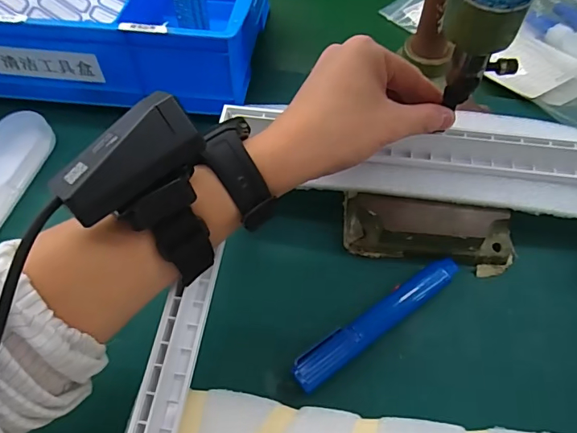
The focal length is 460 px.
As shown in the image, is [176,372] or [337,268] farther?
[337,268]

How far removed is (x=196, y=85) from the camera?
1.294 ft

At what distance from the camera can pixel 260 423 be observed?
26.9cm

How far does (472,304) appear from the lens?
0.336 metres

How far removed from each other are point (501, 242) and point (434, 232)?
61 millimetres

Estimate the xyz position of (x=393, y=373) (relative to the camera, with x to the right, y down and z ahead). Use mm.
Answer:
(73, 108, 317)

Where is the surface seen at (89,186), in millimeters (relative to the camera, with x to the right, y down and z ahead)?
(-86, -13, 199)

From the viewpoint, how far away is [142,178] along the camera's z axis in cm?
21.2

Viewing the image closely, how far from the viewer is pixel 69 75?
0.406m

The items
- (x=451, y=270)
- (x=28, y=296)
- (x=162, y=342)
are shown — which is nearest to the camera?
(x=28, y=296)

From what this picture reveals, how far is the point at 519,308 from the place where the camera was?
33.9 cm

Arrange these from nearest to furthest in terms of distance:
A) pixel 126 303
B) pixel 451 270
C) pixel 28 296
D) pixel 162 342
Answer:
pixel 28 296
pixel 126 303
pixel 162 342
pixel 451 270

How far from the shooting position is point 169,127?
0.216 m

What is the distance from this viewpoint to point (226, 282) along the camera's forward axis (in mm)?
345

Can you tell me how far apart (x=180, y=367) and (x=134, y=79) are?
25.1cm

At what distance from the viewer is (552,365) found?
316mm

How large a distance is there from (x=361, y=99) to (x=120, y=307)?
17.7 centimetres

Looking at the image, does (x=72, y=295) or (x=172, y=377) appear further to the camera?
(x=172, y=377)

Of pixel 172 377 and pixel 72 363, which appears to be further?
pixel 172 377

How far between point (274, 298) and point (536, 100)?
0.983 feet

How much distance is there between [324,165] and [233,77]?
0.547 ft

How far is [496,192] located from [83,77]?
35.7cm

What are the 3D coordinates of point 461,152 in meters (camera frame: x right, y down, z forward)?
(0.129, -0.048, 0.343)
